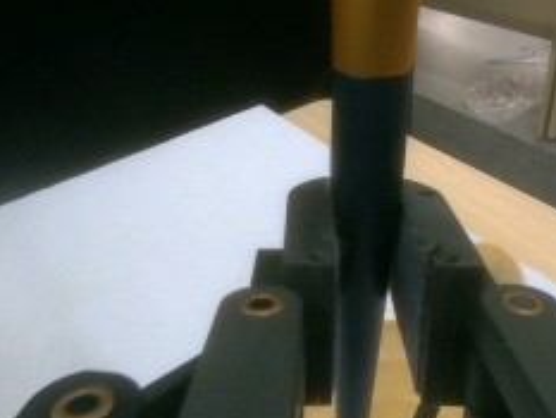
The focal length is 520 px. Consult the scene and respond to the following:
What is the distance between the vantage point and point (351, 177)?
75 mm

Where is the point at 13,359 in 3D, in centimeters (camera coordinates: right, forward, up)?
(-17.3, 35.5, -9.8)

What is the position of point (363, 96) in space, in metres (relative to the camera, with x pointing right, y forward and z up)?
(0.012, 0.069, 0.015)

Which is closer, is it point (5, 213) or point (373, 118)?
point (373, 118)

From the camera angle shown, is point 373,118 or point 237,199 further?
point 237,199

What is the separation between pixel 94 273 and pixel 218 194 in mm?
126

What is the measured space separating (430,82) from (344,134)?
219.0cm

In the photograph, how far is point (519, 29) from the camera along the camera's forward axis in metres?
1.586

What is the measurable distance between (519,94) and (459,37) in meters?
0.646

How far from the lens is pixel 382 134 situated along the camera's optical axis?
0.234ft

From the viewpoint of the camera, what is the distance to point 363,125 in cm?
7.1

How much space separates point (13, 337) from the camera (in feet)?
1.214

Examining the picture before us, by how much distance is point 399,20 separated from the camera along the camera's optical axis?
6.4cm

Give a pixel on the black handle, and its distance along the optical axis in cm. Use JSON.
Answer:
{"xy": [371, 139], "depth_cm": 7.2}

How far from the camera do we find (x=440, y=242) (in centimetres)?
7.0

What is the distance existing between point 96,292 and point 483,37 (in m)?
2.433

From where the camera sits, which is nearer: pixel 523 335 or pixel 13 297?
pixel 523 335

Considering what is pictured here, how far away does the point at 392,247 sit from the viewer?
3.25 inches
